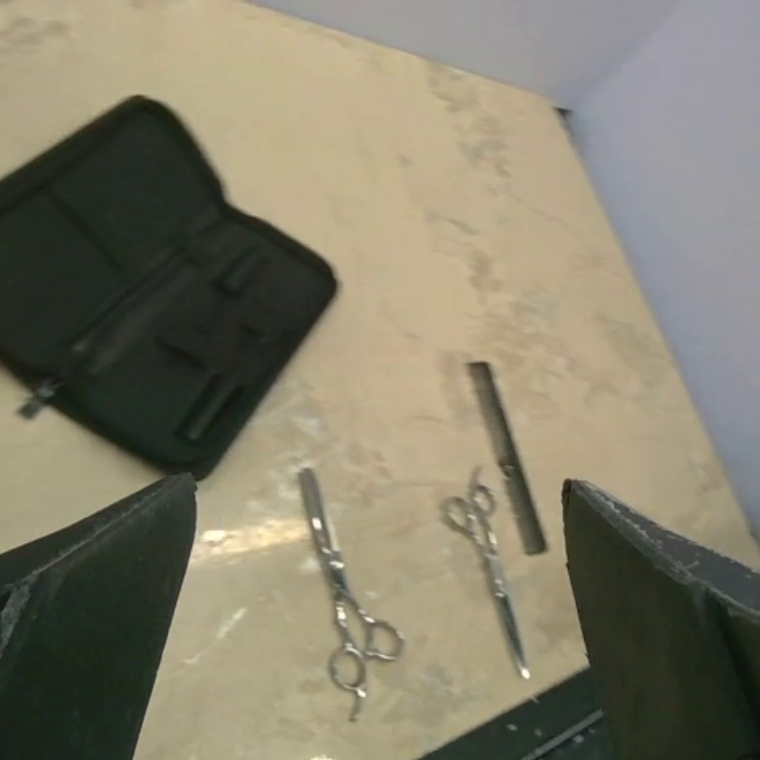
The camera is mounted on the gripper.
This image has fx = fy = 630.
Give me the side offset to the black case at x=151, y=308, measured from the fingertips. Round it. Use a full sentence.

The off-center distance of the black case at x=151, y=308 from the gripper centerline is 17 cm left.

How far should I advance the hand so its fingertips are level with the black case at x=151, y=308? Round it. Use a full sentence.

The gripper's remaining advance to be level with the black case at x=151, y=308 is 25 cm.

